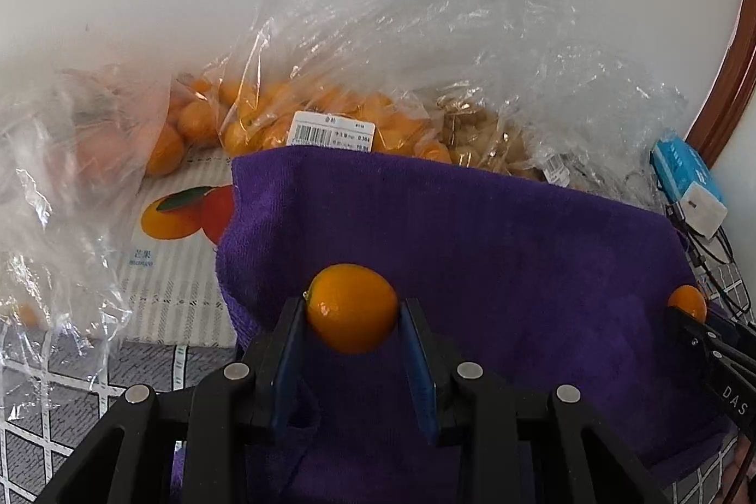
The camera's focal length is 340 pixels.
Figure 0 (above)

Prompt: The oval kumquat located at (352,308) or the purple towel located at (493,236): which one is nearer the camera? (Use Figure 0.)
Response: The oval kumquat

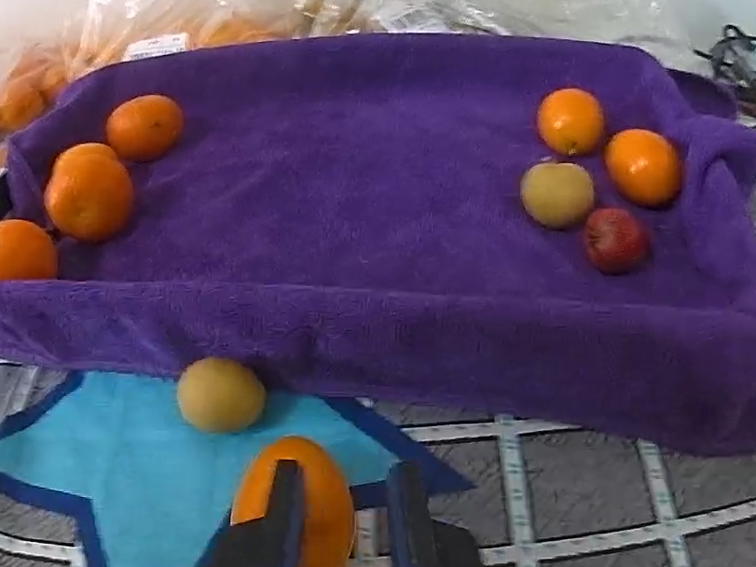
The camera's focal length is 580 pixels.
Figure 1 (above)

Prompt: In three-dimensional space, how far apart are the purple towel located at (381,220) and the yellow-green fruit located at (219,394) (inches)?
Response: 4.0 in

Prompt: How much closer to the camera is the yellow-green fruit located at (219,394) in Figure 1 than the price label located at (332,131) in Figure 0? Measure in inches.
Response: 1.9 in

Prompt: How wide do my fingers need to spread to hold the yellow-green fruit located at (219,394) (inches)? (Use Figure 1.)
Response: 1.1 in

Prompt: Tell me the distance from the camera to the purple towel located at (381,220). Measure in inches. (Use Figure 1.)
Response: 8.8 in

